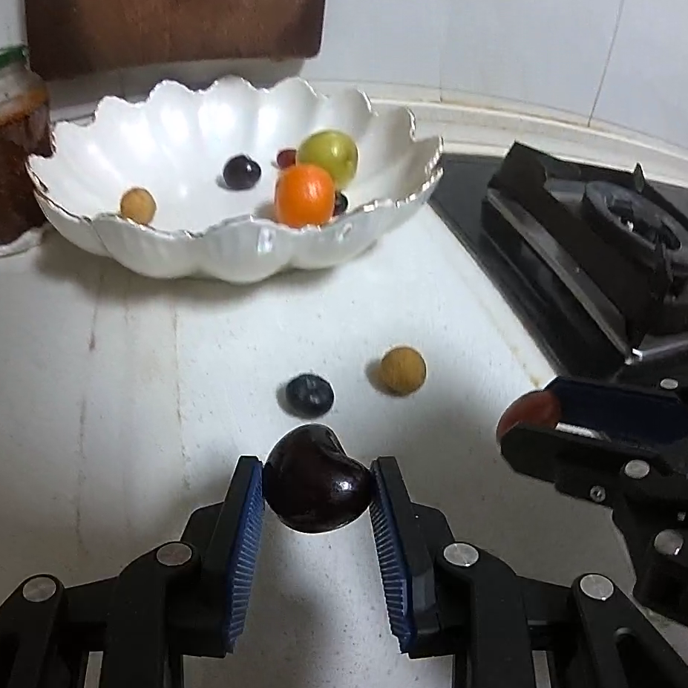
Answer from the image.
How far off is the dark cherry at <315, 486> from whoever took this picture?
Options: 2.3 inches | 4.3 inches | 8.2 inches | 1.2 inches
4.3 inches

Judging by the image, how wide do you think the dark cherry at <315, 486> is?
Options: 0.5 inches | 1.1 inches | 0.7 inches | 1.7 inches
1.1 inches

